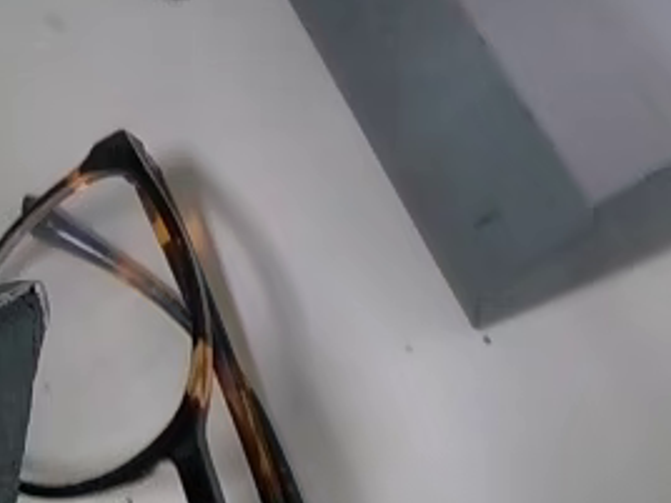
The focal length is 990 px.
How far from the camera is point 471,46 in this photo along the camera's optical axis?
6.44 inches

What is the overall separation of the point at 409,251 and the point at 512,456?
41mm

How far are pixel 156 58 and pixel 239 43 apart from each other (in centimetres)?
1.7

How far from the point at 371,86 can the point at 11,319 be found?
0.101 meters

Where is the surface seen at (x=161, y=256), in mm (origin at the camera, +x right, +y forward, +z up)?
(-30, 172, -1)

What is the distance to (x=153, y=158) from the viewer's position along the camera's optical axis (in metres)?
0.182

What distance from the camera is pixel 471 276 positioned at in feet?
0.548

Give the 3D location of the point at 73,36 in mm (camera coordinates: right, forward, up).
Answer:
(-51, 192, 42)

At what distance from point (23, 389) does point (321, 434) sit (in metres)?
0.074

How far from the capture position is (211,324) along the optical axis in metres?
0.160

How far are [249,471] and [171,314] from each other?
0.030 m

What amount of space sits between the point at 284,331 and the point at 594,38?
8.8 centimetres

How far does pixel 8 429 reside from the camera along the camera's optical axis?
8.8cm

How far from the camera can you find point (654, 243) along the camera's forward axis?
0.177 m

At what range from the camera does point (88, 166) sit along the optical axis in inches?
6.75

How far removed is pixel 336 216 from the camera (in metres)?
0.180

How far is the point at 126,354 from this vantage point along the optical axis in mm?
163

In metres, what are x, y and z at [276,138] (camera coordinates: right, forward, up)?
(-0.011, 0.187, 0.021)
